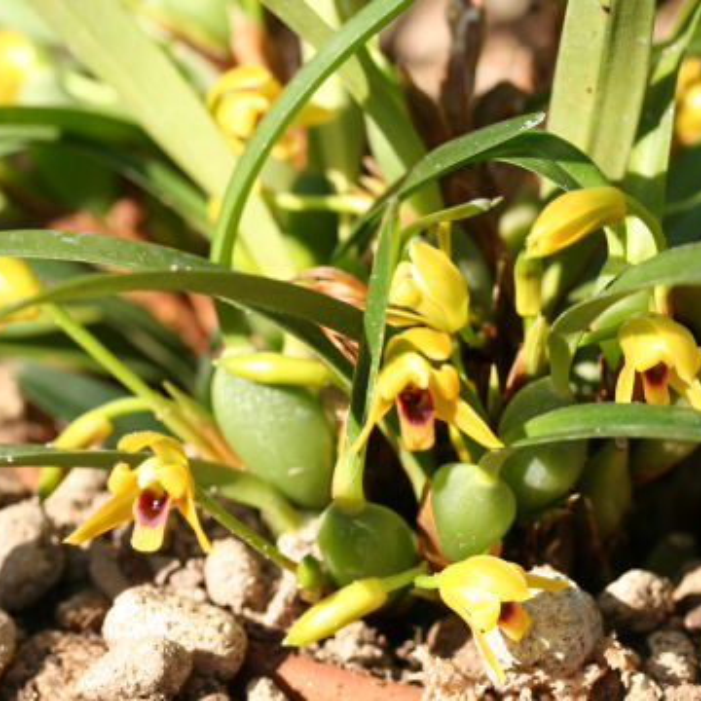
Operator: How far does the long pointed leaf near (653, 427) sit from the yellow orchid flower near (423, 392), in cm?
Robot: 3.6 centimetres
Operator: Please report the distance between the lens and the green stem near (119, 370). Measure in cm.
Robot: 26.4 centimetres
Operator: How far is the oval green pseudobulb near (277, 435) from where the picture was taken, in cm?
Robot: 25.9 centimetres
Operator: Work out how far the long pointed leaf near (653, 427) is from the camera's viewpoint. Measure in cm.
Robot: 20.8 centimetres
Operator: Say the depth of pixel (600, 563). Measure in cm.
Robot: 27.2 centimetres
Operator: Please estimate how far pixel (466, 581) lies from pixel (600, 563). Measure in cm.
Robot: 5.3 centimetres
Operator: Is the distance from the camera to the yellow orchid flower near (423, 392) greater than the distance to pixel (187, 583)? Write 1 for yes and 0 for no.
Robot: 0
